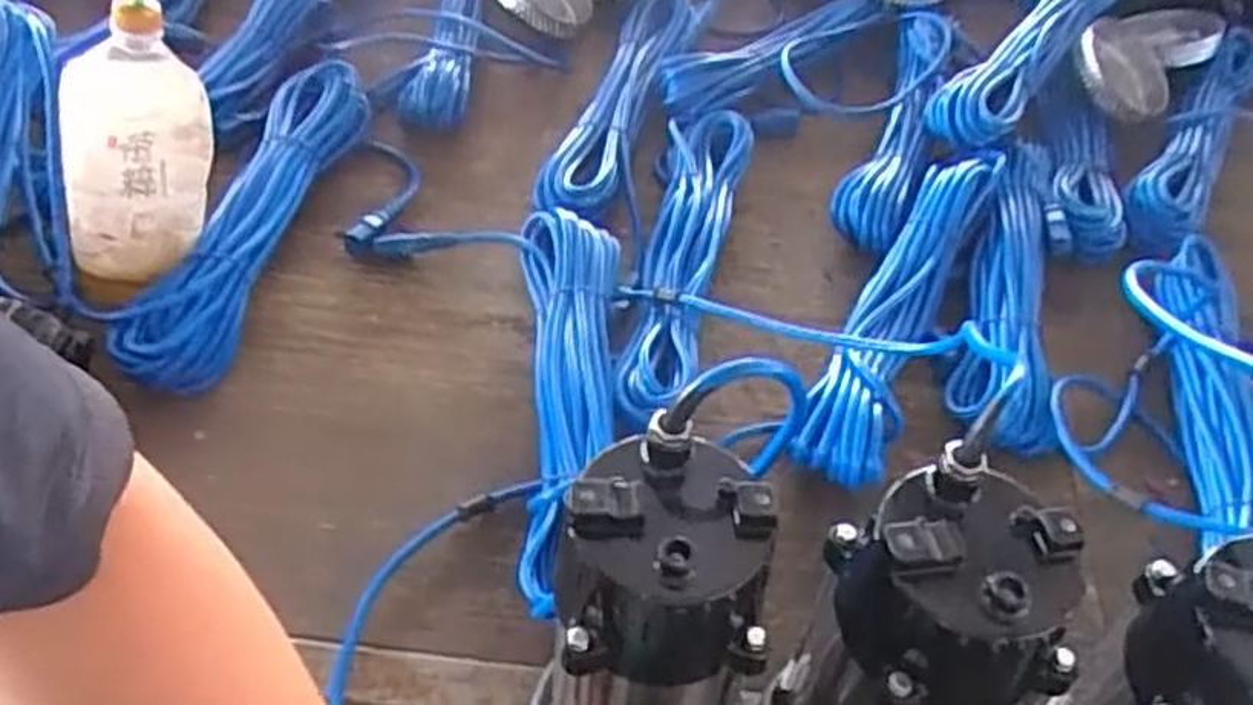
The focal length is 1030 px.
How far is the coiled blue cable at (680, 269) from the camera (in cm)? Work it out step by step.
Opposite edges: (714, 111), (644, 424)
Actual span ≈ 25.5 cm
Span in pixels = sqrt((714 - 644)^2 + (424 - 111)^2) = 321 px
Depth = focal length * actual span / span in pixels = 1030 * 25.5 / 321 = 81.8 cm
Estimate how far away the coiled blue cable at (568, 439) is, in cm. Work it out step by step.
Opposite edges: (557, 208), (552, 617)
Actual span ≈ 28.6 cm
Span in pixels = sqrt((557 - 552)^2 + (617 - 208)^2) = 409 px
Depth = focal length * actual span / span in pixels = 1030 * 28.6 / 409 = 72.0 cm
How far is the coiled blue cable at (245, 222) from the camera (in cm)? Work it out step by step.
Opposite edges: (359, 77), (138, 382)
Actual span ≈ 30.5 cm
Span in pixels = sqrt((359 - 138)^2 + (382 - 77)^2) = 377 px
Depth = focal length * actual span / span in pixels = 1030 * 30.5 / 377 = 83.3 cm
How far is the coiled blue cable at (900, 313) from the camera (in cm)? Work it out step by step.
Opposite edges: (964, 158), (833, 482)
Actual span ≈ 26.8 cm
Span in pixels = sqrt((964 - 833)^2 + (482 - 158)^2) = 349 px
Depth = focal length * actual span / span in pixels = 1030 * 26.8 / 349 = 79.1 cm
